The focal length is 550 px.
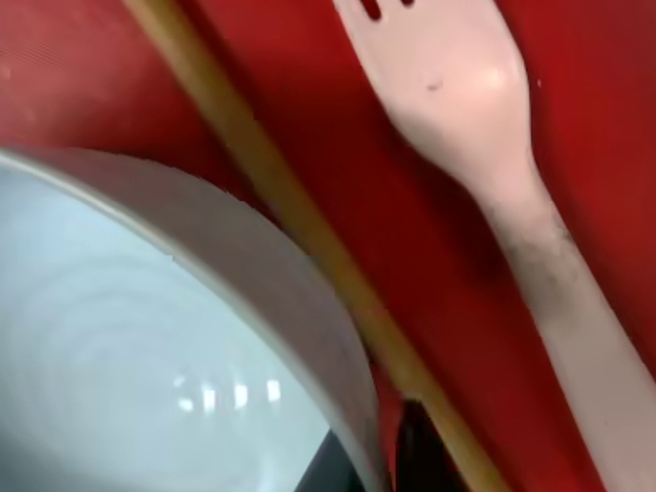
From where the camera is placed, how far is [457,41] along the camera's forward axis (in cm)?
9.3

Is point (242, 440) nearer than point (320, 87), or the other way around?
point (320, 87)

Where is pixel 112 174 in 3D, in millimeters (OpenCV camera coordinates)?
(-34, -11, 92)

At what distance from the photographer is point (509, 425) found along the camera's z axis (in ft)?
0.401

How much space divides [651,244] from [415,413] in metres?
0.065

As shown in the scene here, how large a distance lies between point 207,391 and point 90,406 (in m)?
0.026

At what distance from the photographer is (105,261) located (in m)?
0.113

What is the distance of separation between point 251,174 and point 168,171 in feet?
0.049

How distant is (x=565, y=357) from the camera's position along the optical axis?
0.380ft

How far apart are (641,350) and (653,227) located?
29 mm

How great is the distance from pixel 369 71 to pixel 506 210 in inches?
1.45

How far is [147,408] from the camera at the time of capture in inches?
4.93

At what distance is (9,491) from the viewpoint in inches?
5.15

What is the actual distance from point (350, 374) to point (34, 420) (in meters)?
0.078

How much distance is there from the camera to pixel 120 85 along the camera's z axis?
10.4 centimetres

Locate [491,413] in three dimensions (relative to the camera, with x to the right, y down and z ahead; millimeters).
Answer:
(37, 38, 122)

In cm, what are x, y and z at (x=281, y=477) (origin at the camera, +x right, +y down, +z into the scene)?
(-1.0, 5.2, 12.7)

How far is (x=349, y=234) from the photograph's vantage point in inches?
4.34

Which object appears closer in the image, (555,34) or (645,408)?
(555,34)

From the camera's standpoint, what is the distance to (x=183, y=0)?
0.098m
